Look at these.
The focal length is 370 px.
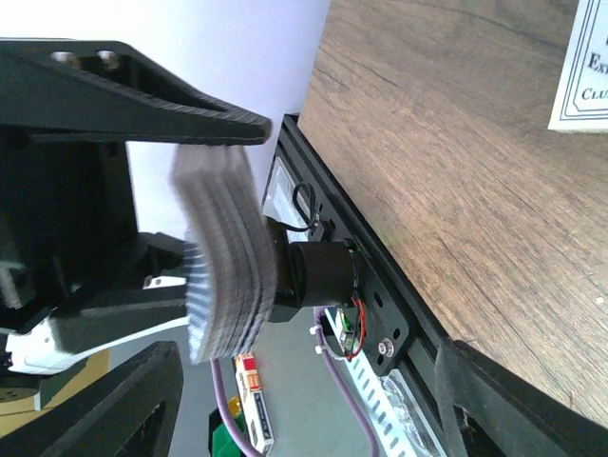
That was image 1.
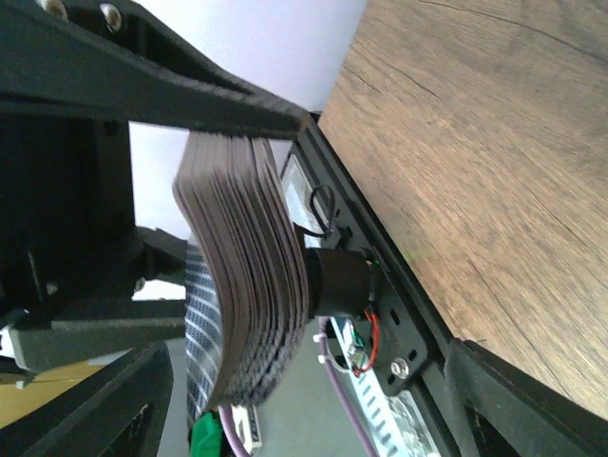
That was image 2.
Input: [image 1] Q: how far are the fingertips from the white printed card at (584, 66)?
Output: 18.2 centimeters
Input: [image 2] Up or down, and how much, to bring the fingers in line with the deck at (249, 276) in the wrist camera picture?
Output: 3.5 centimeters up
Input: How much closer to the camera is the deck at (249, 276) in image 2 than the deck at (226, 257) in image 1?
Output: 2.9 centimeters
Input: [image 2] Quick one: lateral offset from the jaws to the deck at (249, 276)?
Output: 1.1 centimeters left
